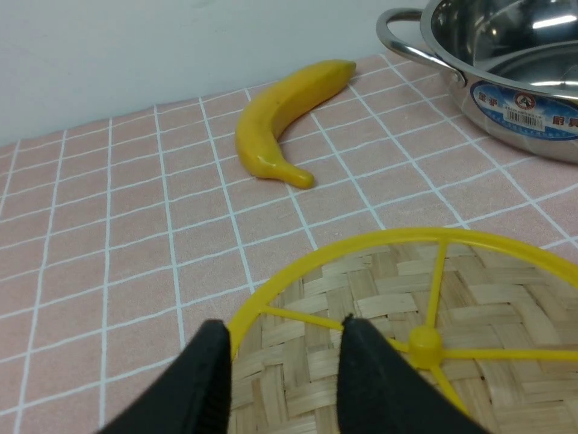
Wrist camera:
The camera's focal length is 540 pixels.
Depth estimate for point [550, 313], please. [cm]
Roughly 25.5 cm.

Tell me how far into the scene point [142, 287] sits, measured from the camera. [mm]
Roughly 350 mm.

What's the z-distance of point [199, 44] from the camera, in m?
Roughly 0.530 m.

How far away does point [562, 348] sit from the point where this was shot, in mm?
Roughly 239 mm.

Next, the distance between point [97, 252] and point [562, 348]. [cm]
Roughly 29.6 cm.

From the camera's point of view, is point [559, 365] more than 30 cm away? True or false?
False.

